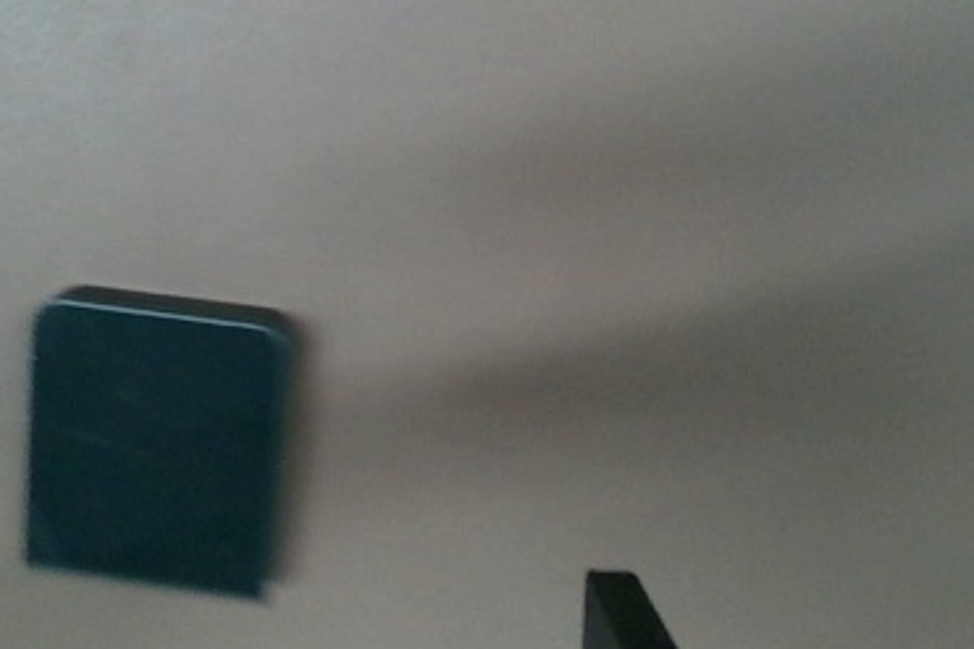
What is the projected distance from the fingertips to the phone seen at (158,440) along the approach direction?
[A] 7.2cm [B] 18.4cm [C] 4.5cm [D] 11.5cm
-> D
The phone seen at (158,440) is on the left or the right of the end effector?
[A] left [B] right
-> A
